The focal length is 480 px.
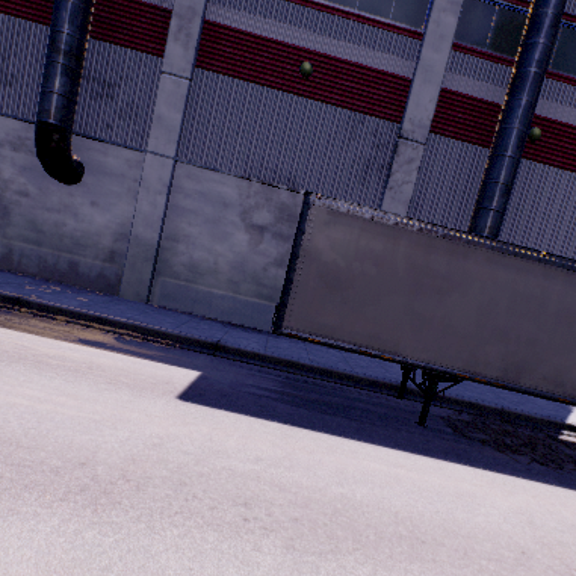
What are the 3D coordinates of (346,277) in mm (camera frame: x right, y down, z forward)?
(1185, -164, 9642)

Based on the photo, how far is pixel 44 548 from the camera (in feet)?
11.6

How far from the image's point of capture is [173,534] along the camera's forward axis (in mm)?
4068

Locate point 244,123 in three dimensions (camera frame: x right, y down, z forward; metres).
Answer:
(-1.42, -5.36, 16.95)

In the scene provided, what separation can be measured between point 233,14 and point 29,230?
384 inches

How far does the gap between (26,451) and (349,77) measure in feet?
50.7

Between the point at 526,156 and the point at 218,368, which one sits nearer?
the point at 218,368

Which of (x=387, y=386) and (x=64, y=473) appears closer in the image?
(x=64, y=473)

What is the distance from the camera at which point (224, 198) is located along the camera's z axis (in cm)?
1701

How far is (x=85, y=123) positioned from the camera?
1690cm

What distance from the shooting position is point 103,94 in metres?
16.9

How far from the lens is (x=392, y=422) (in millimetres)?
9548

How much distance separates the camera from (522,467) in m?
8.42

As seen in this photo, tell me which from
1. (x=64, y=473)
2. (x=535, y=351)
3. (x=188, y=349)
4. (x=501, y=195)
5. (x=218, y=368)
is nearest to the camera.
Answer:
(x=64, y=473)

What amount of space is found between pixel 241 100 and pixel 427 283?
10408 mm

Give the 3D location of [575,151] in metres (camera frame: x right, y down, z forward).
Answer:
(10.01, -4.64, 17.08)

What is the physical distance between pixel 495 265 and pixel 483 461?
3839mm

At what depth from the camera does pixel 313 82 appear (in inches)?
666

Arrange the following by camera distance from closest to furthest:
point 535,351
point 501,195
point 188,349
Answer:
1. point 535,351
2. point 188,349
3. point 501,195

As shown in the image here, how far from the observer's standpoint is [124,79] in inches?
664

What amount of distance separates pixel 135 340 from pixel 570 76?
1658 cm

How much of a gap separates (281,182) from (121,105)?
225 inches

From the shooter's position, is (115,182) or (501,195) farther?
(115,182)
